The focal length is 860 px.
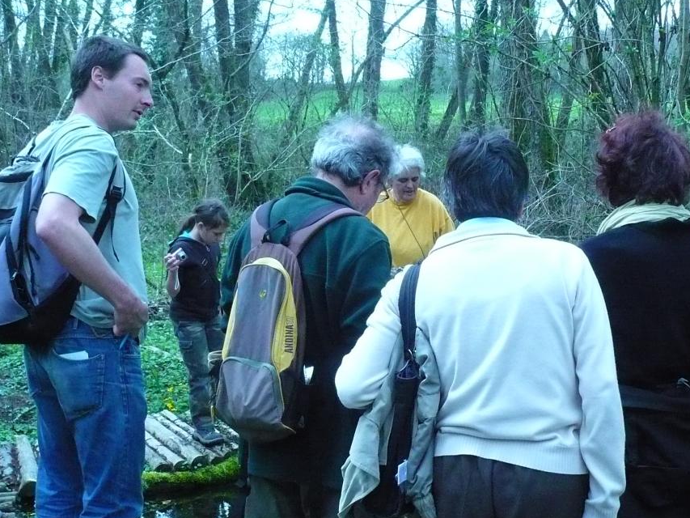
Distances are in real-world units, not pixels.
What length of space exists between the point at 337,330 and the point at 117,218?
0.92 m

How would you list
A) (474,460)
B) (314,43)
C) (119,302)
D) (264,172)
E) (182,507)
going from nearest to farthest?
1. (474,460)
2. (119,302)
3. (182,507)
4. (264,172)
5. (314,43)

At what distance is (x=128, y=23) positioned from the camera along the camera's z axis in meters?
16.1

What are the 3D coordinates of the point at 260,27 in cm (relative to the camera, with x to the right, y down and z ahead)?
(-171, -468, 1753)

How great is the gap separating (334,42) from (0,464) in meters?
12.4

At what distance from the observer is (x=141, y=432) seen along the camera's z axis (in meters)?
3.19

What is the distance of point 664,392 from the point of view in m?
2.62

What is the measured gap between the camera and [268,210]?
304 cm

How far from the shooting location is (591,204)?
652 centimetres

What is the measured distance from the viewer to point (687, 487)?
2656 millimetres

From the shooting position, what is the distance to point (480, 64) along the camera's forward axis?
9362 mm

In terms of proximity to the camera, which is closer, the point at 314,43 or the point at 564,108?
the point at 564,108

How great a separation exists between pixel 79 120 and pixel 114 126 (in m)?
0.18

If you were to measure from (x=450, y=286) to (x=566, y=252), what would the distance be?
33 centimetres

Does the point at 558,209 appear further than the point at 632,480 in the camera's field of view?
Yes

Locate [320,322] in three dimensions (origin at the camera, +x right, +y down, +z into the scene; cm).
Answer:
(-8, 21, 289)

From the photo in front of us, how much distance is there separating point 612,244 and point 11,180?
2.14m

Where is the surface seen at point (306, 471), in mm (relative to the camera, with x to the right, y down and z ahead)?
(-126, 715, 2930)

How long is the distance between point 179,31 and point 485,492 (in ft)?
51.4

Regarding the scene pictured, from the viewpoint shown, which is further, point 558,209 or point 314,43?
point 314,43

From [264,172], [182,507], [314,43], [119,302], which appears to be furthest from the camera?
[314,43]

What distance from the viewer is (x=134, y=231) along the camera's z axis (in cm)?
324

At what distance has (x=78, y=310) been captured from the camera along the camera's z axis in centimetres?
309
